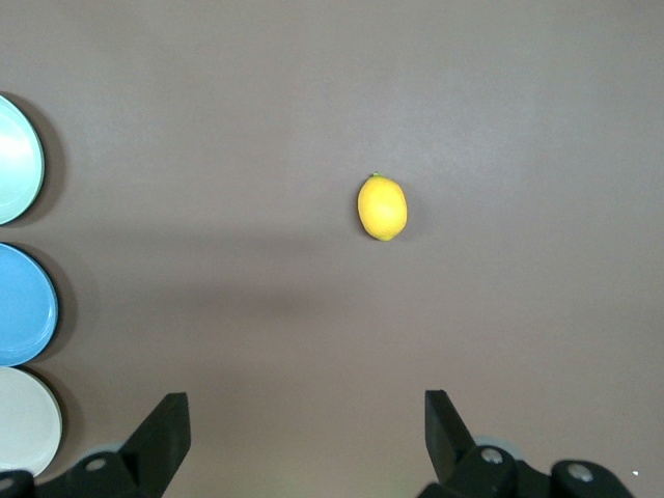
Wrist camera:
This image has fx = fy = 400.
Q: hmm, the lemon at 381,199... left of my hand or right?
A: right
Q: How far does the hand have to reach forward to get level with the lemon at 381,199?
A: 373 millimeters
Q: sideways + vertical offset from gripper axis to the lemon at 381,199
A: right: 75 millimeters, up: 84 millimeters
